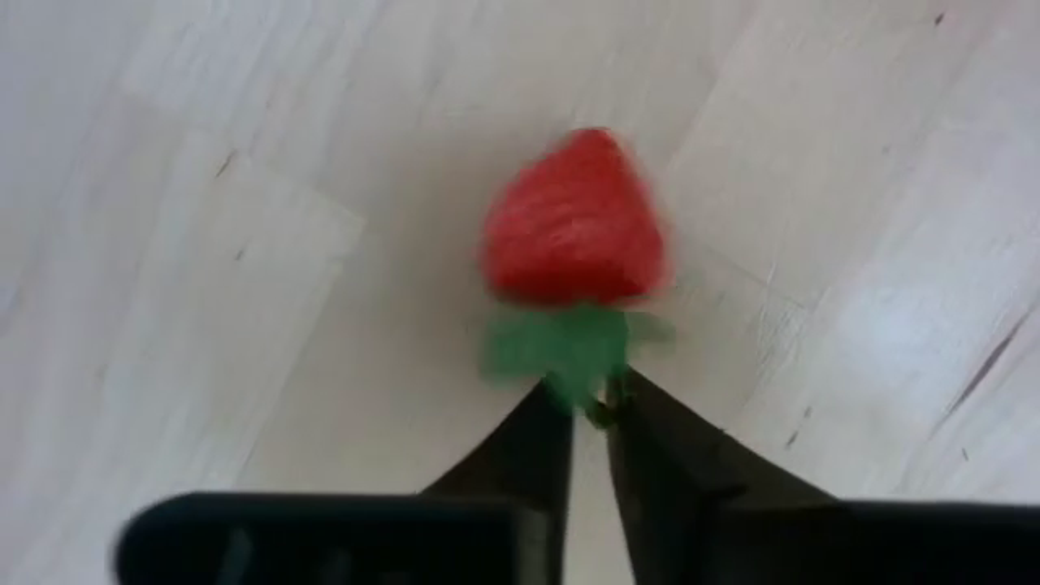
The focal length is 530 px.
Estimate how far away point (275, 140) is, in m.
0.093
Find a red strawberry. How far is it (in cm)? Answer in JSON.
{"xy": [572, 233], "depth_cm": 9.3}
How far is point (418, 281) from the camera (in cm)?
10.2
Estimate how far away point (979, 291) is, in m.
0.125
